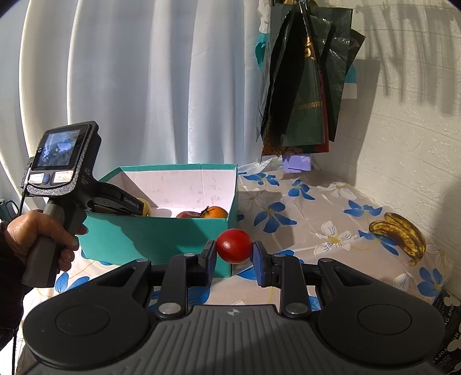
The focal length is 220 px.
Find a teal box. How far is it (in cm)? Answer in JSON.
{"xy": [173, 189], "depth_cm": 48.1}
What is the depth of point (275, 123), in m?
0.47
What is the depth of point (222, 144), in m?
0.64
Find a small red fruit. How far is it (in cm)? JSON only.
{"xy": [234, 245], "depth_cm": 13.2}
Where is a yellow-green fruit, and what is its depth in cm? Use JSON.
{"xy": [391, 231], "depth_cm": 34.4}
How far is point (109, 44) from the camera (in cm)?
37.5
